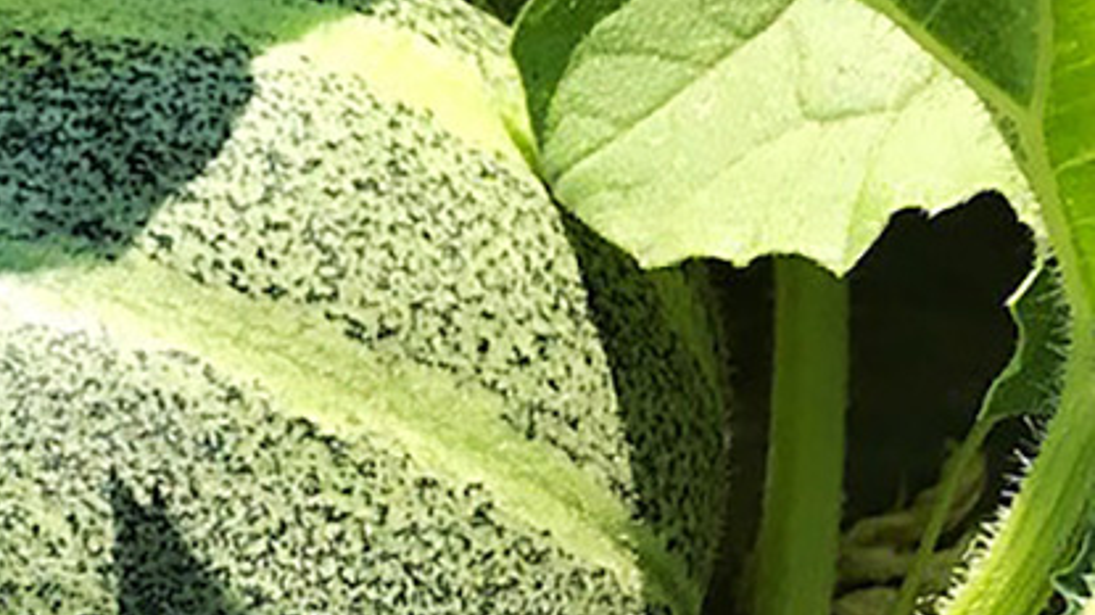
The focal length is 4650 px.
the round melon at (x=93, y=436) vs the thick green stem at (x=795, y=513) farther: thick green stem
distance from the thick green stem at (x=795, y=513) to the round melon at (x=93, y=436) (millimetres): 114
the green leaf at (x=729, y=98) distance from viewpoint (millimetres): 510
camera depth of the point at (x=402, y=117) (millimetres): 507
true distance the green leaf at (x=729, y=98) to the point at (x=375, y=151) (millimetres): 40
